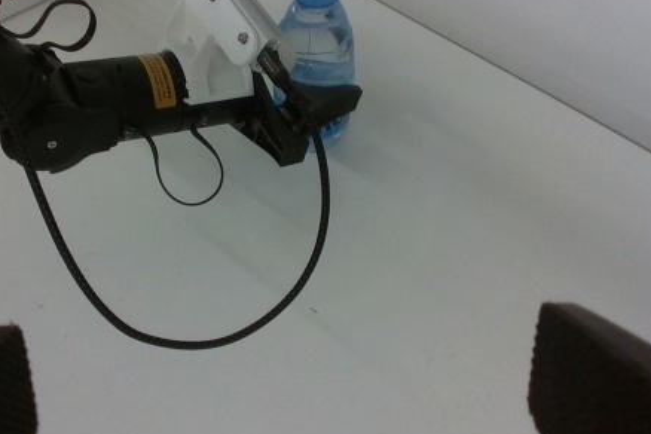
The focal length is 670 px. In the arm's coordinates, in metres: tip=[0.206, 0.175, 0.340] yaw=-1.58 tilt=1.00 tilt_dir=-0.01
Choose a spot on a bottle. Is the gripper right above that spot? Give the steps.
Bottle: at (314, 23)
Going straight down, the gripper lands: below the picture
Error right in the picture ~ 0.035 m
Error up in the picture ~ 0.349 m
Picture right, in the arm's axes = (cos(yaw), sin(yaw)) = (cos(-1.58), sin(-1.58)) = (-0.009, -1.000)
Picture up, in the arm's axes = (-sin(yaw), cos(yaw)) = (1.000, -0.009)
Move = error right * picture right + error up * picture up = 0.035 * (-0.009, -1.000) + 0.349 * (1.000, -0.009) = (0.349, -0.038) m
Goal = tip + move = (0.206, 0.175) + (0.349, -0.038) = (0.555, 0.137) m
Length of the move = sqrt(0.349**2 + (-0.038)**2) = 0.351 m
Lined up (within 0.02 m)? 0.351 >= 0.02, so no
